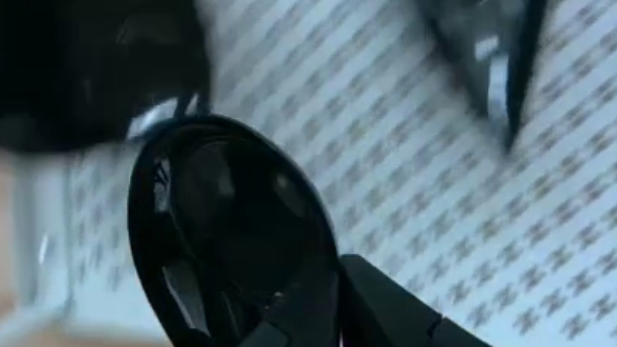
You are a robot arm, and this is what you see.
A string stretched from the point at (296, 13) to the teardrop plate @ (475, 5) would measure 6.1 cm.
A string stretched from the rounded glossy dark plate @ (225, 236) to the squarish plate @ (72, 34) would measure 10.5 cm.
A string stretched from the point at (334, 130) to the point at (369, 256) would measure 4.7 cm.
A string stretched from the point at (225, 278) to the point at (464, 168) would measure 9.3 cm.
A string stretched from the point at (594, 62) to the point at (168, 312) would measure 15.2 cm.
